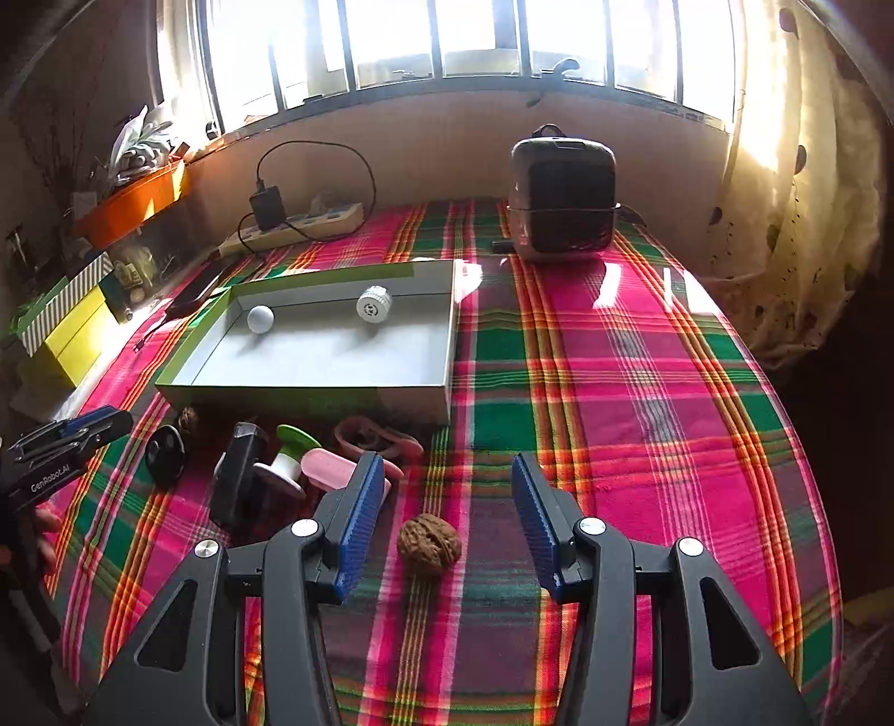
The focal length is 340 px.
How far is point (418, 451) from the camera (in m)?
0.19
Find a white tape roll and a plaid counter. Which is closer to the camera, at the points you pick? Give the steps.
White tape roll: pixel (373, 303), depth ≈ 26.9 cm
Plaid counter: pixel (615, 391), depth ≈ 21.2 cm
Depths: 21.2 < 26.9
Closer: plaid counter
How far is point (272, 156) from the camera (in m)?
0.47
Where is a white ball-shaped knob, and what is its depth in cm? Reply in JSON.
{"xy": [260, 319], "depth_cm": 28.3}
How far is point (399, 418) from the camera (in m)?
0.20
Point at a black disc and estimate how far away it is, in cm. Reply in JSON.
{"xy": [165, 453], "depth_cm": 18.4}
